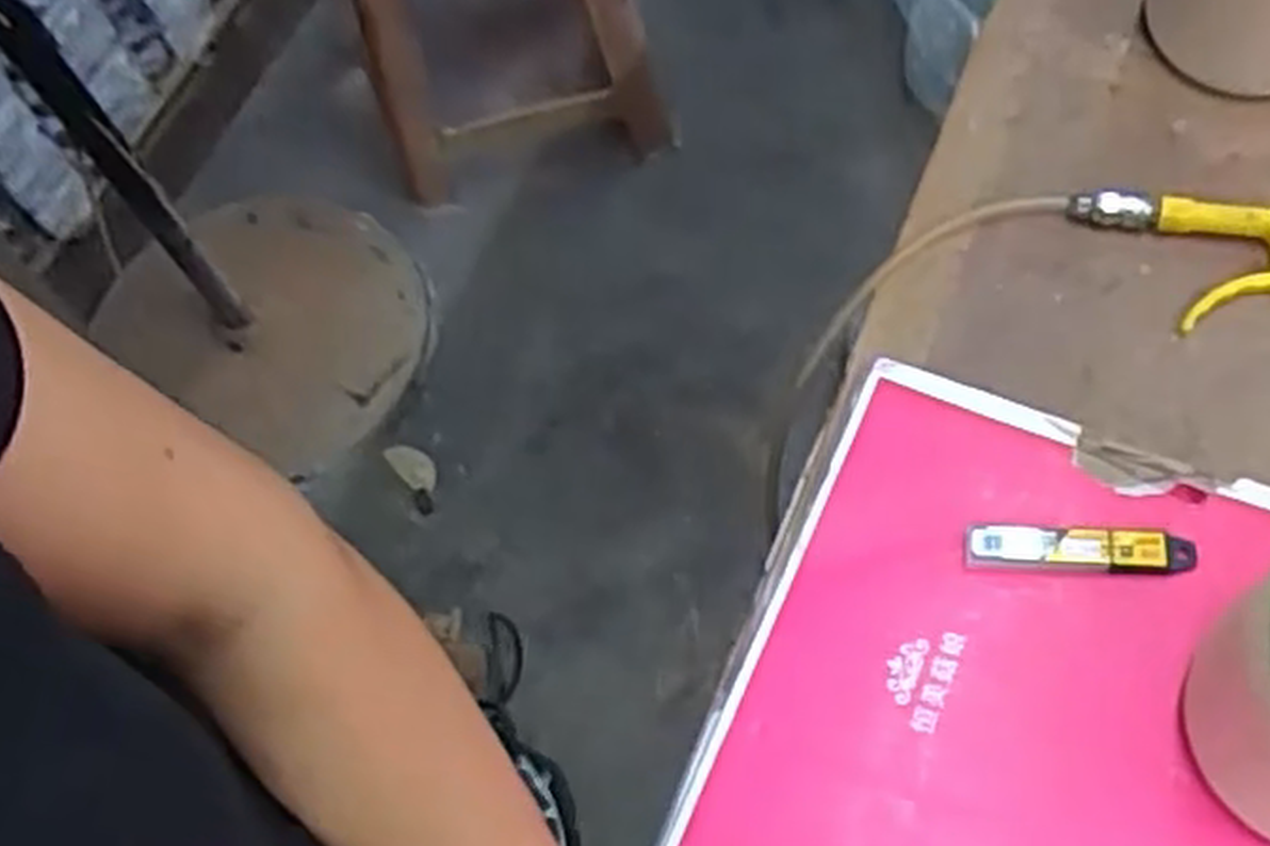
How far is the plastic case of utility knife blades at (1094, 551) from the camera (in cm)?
71.6
